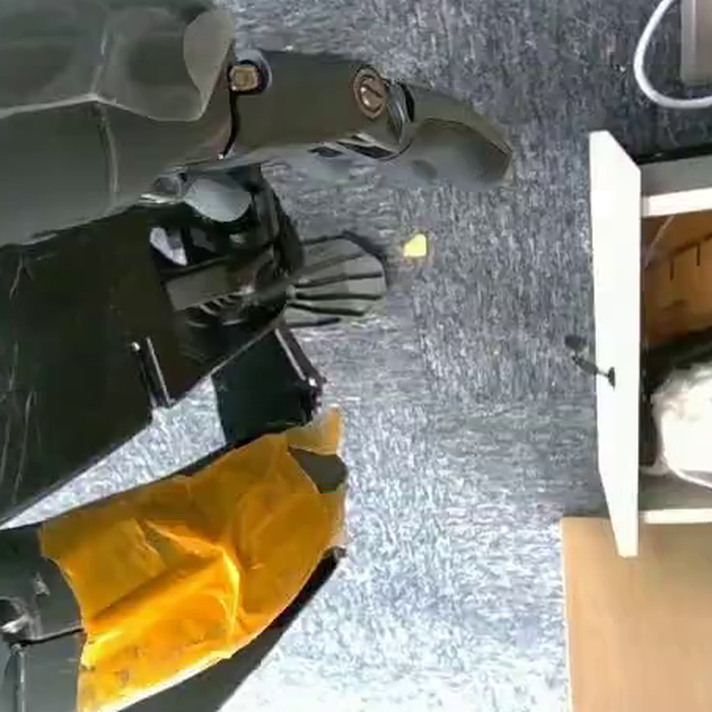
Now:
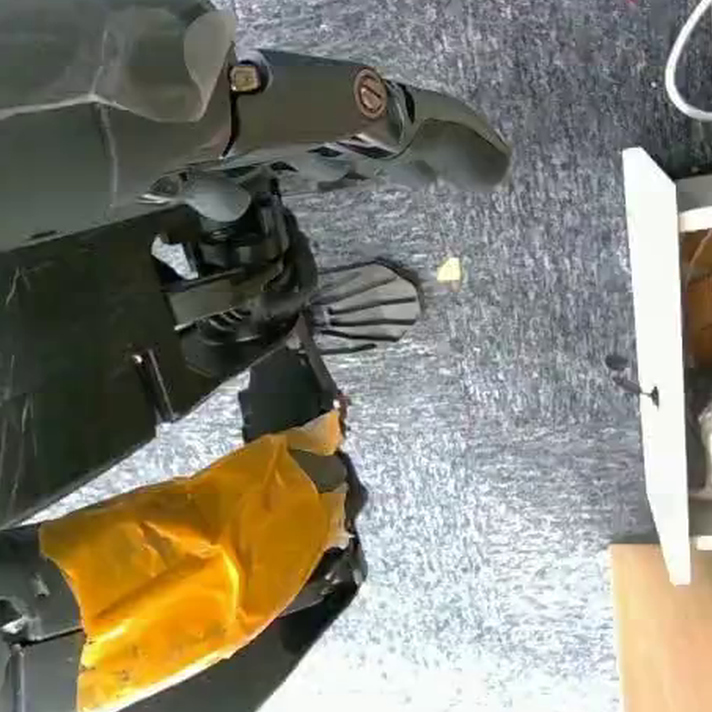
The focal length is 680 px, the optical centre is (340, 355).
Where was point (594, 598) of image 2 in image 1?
[545, 568]
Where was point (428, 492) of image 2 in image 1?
[388, 465]
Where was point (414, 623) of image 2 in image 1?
[370, 591]
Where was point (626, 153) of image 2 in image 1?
[593, 136]
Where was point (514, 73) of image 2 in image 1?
[487, 50]
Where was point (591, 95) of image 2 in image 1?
[561, 76]
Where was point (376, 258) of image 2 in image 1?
[343, 232]
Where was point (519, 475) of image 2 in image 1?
[477, 449]
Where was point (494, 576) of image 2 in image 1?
[450, 546]
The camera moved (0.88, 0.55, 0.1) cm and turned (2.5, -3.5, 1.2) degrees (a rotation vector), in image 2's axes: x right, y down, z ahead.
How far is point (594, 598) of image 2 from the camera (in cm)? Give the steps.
Match in image 1: (545, 568)
Lens distortion: small
With the camera's turn undone = (545, 568) rotated by (-2.5, 3.5, -1.2) degrees = (600, 601)
Disparity in x = 600 − 594 = 6 px, too small to triangulate
Estimated depth ≈ 107.7 cm
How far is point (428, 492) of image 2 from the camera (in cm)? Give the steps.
Match in image 1: (388, 465)
Lens distortion: small
With the camera's turn undone = (388, 465) rotated by (-2.5, 3.5, -1.2) degrees = (433, 495)
Disparity in x = 433 − 428 = 5 px, too small to triangulate
Estimated depth ≈ 106.3 cm
